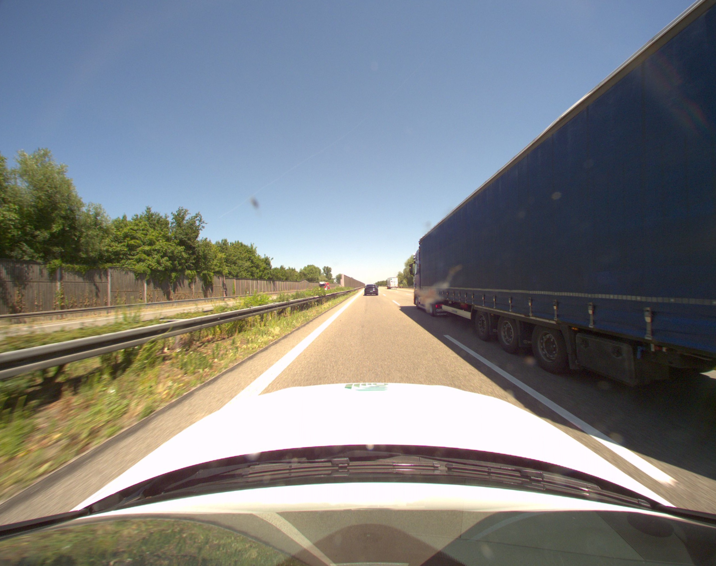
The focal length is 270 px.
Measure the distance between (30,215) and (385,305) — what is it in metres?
27.0

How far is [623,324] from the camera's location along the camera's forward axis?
312 cm

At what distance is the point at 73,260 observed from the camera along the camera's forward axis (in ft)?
75.2

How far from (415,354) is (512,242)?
10.0ft

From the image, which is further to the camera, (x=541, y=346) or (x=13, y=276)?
(x=13, y=276)

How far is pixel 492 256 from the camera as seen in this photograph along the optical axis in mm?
6399

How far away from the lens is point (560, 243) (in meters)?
4.10

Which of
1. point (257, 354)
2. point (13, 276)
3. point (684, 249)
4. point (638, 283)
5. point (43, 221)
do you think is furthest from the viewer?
point (43, 221)

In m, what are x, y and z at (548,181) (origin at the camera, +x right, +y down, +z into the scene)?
(3.04, -1.61, 4.40)

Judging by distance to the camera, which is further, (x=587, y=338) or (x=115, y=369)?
(x=115, y=369)

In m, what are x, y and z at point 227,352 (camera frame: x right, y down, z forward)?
(-2.99, 1.55, 5.91)

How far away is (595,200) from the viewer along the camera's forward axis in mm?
3482

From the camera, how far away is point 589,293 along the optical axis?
361 centimetres

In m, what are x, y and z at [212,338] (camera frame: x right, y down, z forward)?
(-4.25, 1.58, 7.54)

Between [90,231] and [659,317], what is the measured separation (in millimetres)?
36397

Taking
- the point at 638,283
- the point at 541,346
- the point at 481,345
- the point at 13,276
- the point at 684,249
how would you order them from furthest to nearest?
the point at 13,276, the point at 481,345, the point at 541,346, the point at 638,283, the point at 684,249

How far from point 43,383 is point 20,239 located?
26783mm

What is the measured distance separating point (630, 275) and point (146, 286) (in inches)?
1478

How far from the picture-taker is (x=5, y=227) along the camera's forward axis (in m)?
20.5

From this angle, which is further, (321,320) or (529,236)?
(321,320)

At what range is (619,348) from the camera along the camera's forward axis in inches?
129

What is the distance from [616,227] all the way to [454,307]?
802 centimetres

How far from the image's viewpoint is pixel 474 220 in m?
7.41
